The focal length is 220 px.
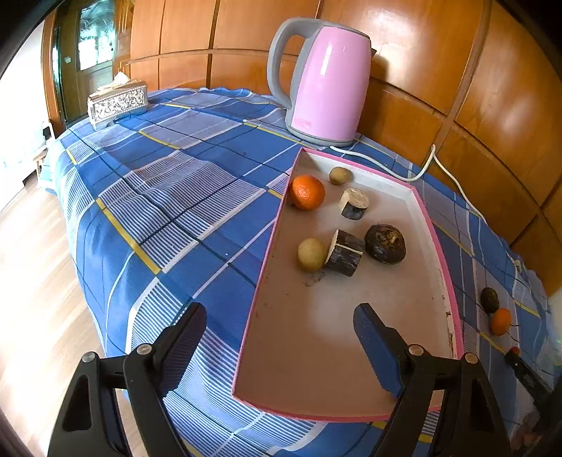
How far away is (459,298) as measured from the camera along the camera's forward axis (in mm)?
206

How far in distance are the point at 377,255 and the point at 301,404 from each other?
0.493 feet

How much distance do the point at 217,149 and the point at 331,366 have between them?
1.056 feet

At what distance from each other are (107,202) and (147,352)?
23.1 cm

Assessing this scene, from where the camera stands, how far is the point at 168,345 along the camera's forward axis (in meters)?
0.07

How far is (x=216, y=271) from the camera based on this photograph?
0.561 feet

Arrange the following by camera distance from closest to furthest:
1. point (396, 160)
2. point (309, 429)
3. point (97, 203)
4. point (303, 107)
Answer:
point (309, 429), point (97, 203), point (303, 107), point (396, 160)

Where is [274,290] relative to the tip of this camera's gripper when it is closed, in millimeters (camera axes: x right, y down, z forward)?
(-4, 1, 40)

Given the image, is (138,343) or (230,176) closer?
(138,343)

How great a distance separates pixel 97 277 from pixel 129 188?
11.9 centimetres

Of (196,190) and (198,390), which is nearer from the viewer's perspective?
(198,390)

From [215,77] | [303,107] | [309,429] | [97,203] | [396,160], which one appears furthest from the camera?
[215,77]

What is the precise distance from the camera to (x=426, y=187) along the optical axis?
0.37 m

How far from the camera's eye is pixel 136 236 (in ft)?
0.58

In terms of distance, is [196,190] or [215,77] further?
[215,77]

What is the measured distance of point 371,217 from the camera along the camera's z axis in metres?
0.25

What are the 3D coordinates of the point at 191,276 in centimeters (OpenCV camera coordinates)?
(-7.1, 2.6, 16.4)

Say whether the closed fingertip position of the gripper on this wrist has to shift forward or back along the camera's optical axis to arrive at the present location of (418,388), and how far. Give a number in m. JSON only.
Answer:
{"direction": "back", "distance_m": 0.083}

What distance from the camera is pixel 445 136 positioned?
0.35 m

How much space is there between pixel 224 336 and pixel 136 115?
1.976 ft

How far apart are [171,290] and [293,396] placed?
0.396ft

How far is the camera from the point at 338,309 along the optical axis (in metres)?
0.17

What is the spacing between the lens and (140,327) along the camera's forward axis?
143mm

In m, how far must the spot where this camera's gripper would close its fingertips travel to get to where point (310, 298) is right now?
0.05

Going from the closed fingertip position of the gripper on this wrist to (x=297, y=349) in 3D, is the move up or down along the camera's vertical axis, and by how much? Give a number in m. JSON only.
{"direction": "down", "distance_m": 0.040}

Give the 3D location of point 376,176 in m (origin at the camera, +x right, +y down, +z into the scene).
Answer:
(0.144, -0.101, 0.286)

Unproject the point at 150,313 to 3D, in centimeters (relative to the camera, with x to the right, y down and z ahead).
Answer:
(-10.4, 5.5, 14.6)
